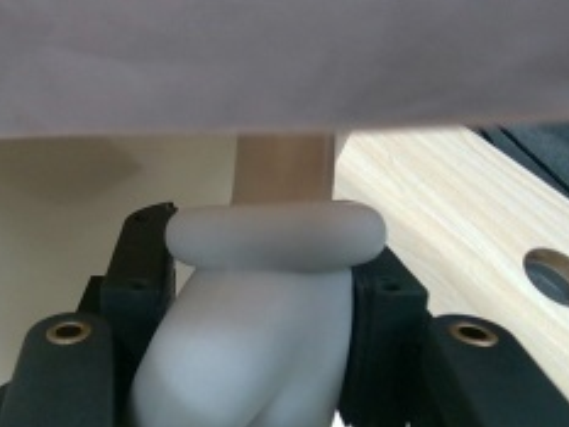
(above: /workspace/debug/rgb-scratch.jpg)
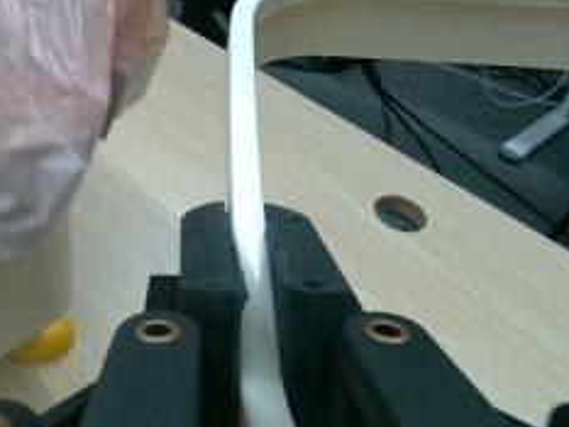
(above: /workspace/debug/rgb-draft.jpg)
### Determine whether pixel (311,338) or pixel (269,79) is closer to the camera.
Pixel (311,338).

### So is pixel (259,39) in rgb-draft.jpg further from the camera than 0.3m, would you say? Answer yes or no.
No.

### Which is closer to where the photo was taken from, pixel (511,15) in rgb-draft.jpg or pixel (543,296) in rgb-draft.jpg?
Pixel (511,15) in rgb-draft.jpg.

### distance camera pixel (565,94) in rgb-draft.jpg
Roughly 2.131m.

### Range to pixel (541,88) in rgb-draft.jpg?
Roughly 2.152m.

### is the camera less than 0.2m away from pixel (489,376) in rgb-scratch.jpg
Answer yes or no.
Yes.

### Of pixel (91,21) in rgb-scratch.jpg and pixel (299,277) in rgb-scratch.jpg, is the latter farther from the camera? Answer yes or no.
Yes.

